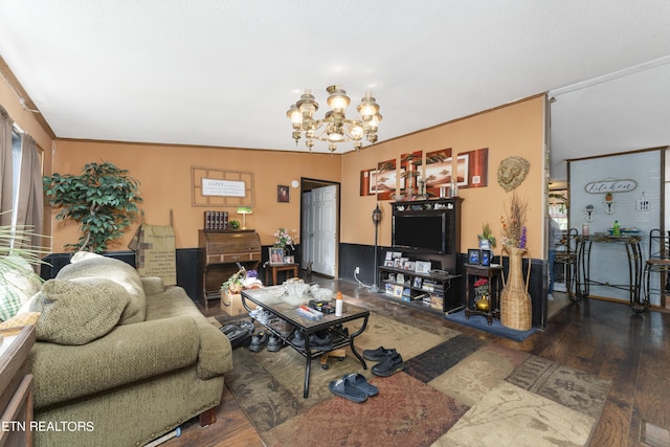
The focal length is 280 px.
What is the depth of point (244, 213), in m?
4.664
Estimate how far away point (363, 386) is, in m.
2.059
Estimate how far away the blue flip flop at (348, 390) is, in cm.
199.3
